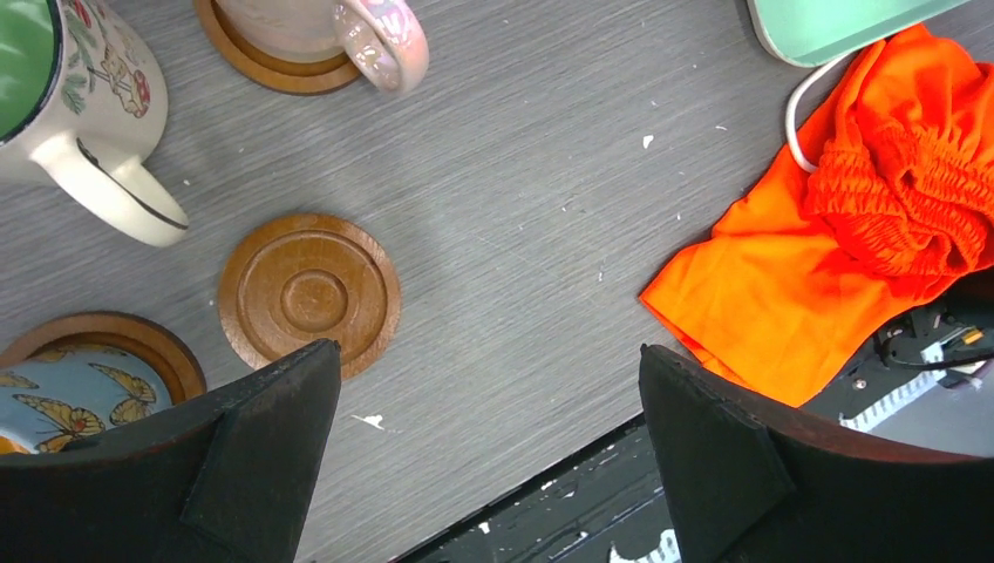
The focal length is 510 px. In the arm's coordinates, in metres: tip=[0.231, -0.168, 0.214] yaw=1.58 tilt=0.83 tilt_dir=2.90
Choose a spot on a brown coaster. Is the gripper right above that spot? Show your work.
Brown coaster: at (308, 290)
Where the gripper would land: (414, 288)
Gap right in the picture ≈ -0.067 m
Gap up in the picture ≈ 0.002 m
Picture right, in the arm's axes = (cos(yaw), sin(yaw)) = (cos(1.58), sin(1.58)) = (-0.009, 1.000)
Picture up, in the arm's axes = (-sin(yaw), cos(yaw)) = (-1.000, -0.009)
Move = gap right × picture right + gap up × picture up = -0.067 × (-0.009, 1.000) + 0.002 × (-1.000, -0.009) = (-0.001, -0.067) m
New position = tip + move = (0.231, -0.168) + (-0.001, -0.067) = (0.230, -0.235) m
Distance to move = √((-0.001)² + (-0.067)²) = 0.067 m
Lined up (within 0.02 m)? 0.067 ≥ 0.02, so no
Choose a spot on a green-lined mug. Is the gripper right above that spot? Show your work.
Green-lined mug: at (81, 75)
Where the gripper would land: (414, 288)
Gap right in the picture ≈ -0.140 m
Gap up in the picture ≈ 0.095 m
Picture right, in the arm's axes = (cos(yaw), sin(yaw)) = (cos(1.58), sin(1.58)) = (-0.009, 1.000)
Picture up, in the arm's axes = (-sin(yaw), cos(yaw)) = (-1.000, -0.009)
Move = gap right × picture right + gap up × picture up = -0.140 × (-0.009, 1.000) + 0.095 × (-1.000, -0.009) = (-0.094, -0.141) m
New position = tip + move = (0.231, -0.168) + (-0.094, -0.141) = (0.137, -0.309) m
Distance to move = √((-0.094)² + (-0.141)²) = 0.169 m
Lined up (within 0.02 m)? 0.169 ≥ 0.02, so no
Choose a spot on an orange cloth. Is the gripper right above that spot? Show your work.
Orange cloth: at (850, 239)
Where the gripper would land: (414, 288)
Gap right in the picture ≈ 0.335 m
Gap up in the picture ≈ 0.035 m
Picture right, in the arm's axes = (cos(yaw), sin(yaw)) = (cos(1.58), sin(1.58)) = (-0.009, 1.000)
Picture up, in the arm's axes = (-sin(yaw), cos(yaw)) = (-1.000, -0.009)
Move = gap right × picture right + gap up × picture up = 0.335 × (-0.009, 1.000) + 0.035 × (-1.000, -0.009) = (-0.038, 0.335) m
New position = tip + move = (0.231, -0.168) + (-0.038, 0.335) = (0.193, 0.167) m
Distance to move = √((-0.038)² + 0.335²) = 0.337 m
Lined up (within 0.02 m)? 0.337 ≥ 0.02, so no
